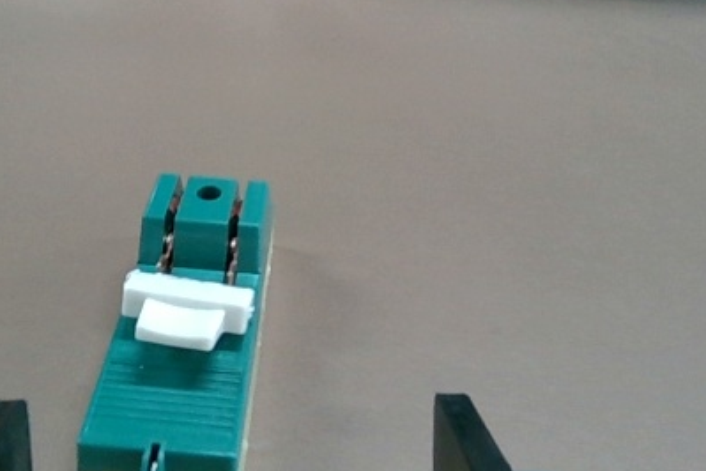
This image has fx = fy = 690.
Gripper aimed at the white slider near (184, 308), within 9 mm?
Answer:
no
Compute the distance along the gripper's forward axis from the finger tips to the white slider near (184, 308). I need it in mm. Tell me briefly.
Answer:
Around 33 mm to go.
